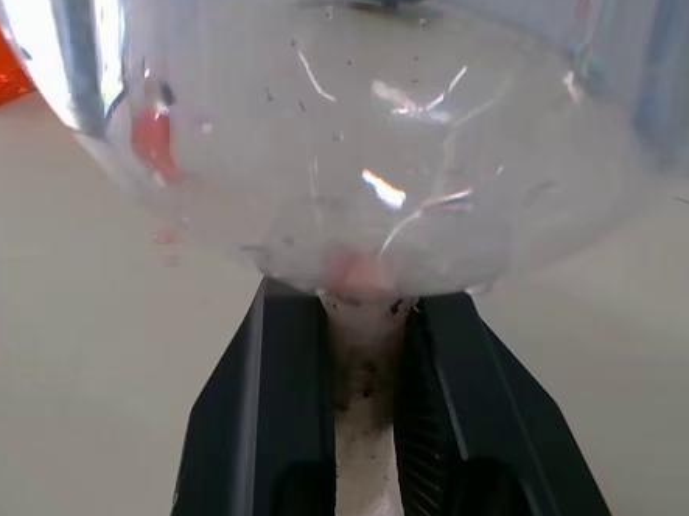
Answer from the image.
Q: What's the depth to the point at (x=307, y=272)? Round it.
A: about 6 centimeters
Q: What is the distance between the point at (x=584, y=463) and the point at (x=307, y=272), measured point to point? Round it.
A: about 3 centimeters
Q: the depth at the point at (x=440, y=370)? Round it.
A: about 7 centimeters
Q: Give the 3D distance separating the point at (x=394, y=411) and the point at (x=327, y=288). Round it.
A: about 2 centimeters
Q: Is the point at (x=327, y=288) nearer than 14 centimeters to the camera or not?
A: yes
Q: How far off is the point at (x=386, y=324) from whoever took this picture? Round it.
A: about 8 centimeters
Q: the depth at the point at (x=394, y=411)? Round it.
A: about 8 centimeters
Q: What is the direct line distance between the point at (x=386, y=324) and the point at (x=440, y=370)? Round it.
A: about 1 centimeter
